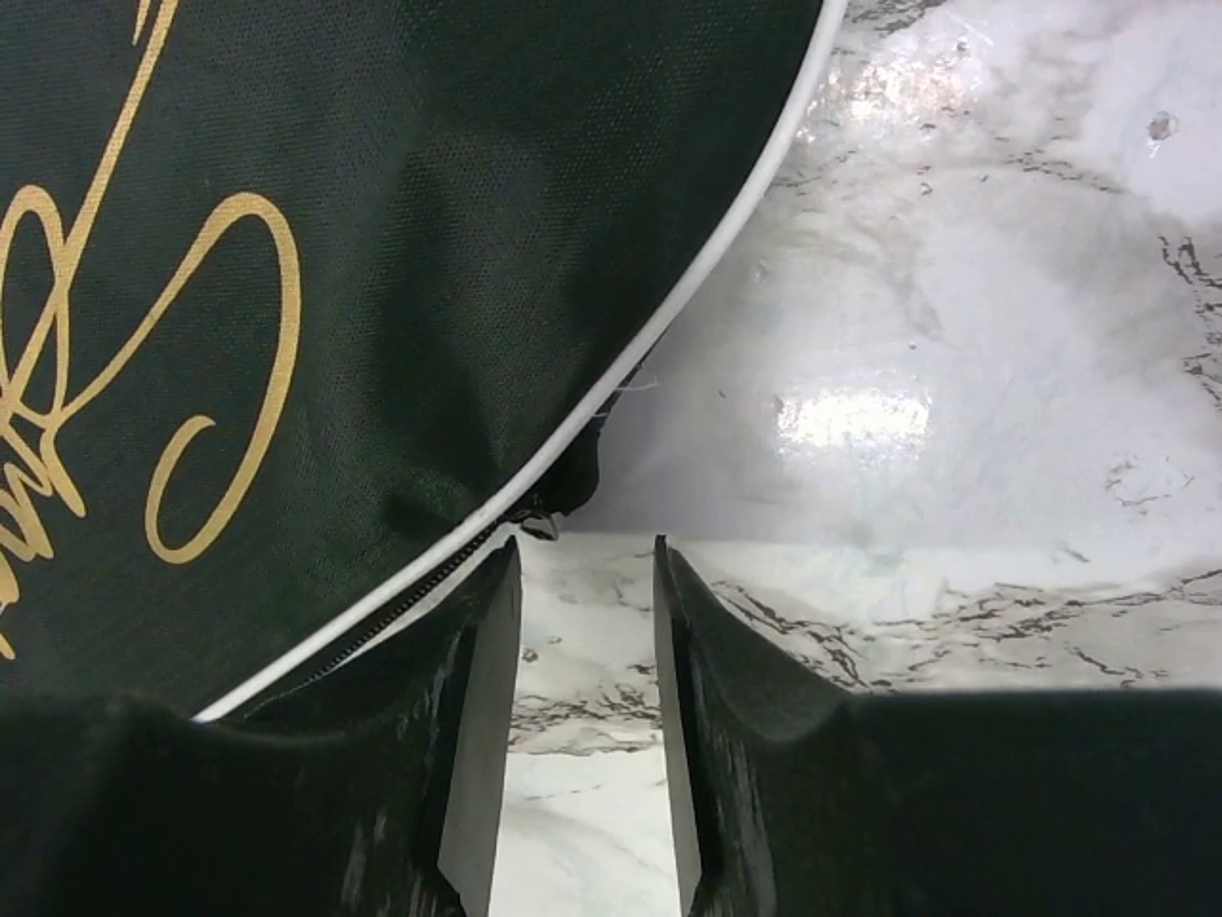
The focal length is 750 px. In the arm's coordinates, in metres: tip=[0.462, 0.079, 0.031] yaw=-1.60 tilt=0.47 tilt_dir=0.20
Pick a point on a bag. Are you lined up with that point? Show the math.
Bag: at (340, 256)
Where the gripper would land: (594, 529)
Error right in the image ≈ -0.036 m
Error up in the image ≈ 0.060 m
Image right, in the arm's axes = (cos(yaw), sin(yaw)) = (cos(-1.60), sin(-1.60)) = (-0.029, -1.000)
Image up, in the arm's axes = (-sin(yaw), cos(yaw)) = (1.000, -0.029)
Move = error right × image right + error up × image up = -0.036 × (-0.029, -1.000) + 0.060 × (1.000, -0.029) = (0.061, 0.034) m
New position = tip + move = (0.462, 0.079) + (0.061, 0.034) = (0.523, 0.113) m
Distance to move = √(0.061² + 0.034²) = 0.070 m
Lined up (within 0.02 m)? 0.070 ≥ 0.02, so no
